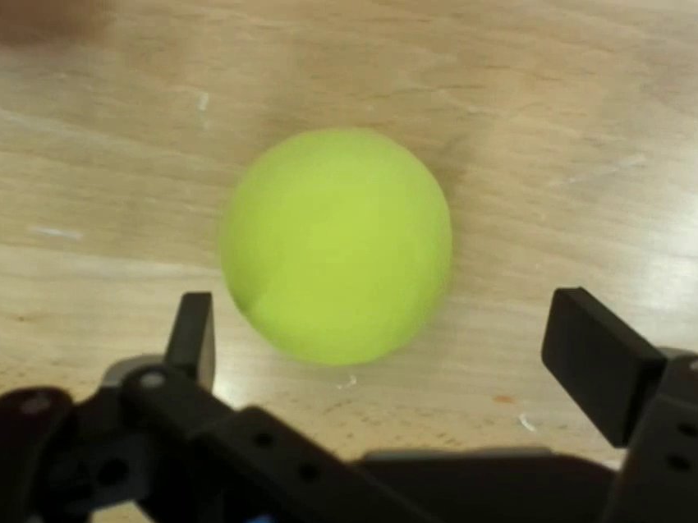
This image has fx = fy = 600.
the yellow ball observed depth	13.5 cm
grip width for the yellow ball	5.6 cm
